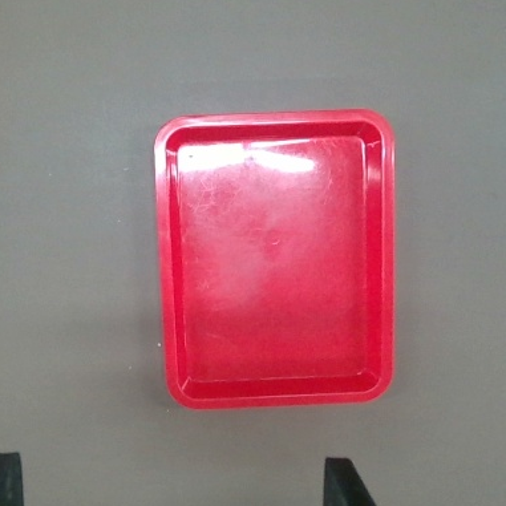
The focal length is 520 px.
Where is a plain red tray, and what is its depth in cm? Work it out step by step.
Position in the image: (275, 199)
Edges: (272, 113), (285, 403)
Apparent size = √((285 − 272)² + (403 − 113)²) = 290 px
Actual size ≈ 33.1 cm
Depth = focal length × actual size / apparent size = 520 × 33.1 / 290 = 59.4 cm
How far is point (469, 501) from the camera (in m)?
0.649
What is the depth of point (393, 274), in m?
0.611
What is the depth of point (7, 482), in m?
0.140
